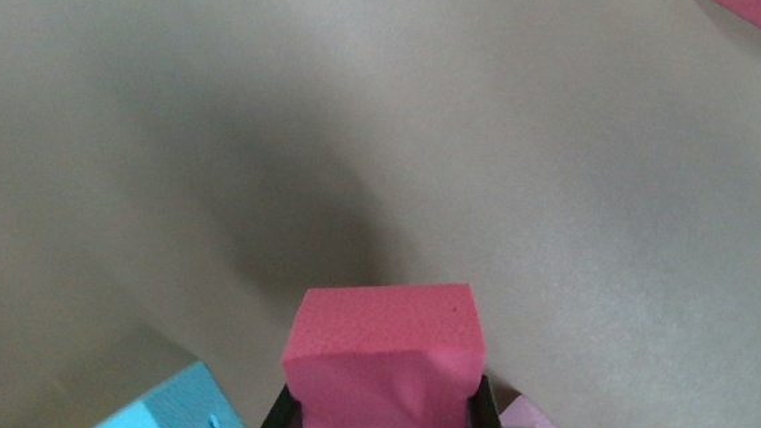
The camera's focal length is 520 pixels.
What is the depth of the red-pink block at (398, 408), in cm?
14.0
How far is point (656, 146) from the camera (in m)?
0.286
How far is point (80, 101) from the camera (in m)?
0.301
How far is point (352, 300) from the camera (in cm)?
16.9
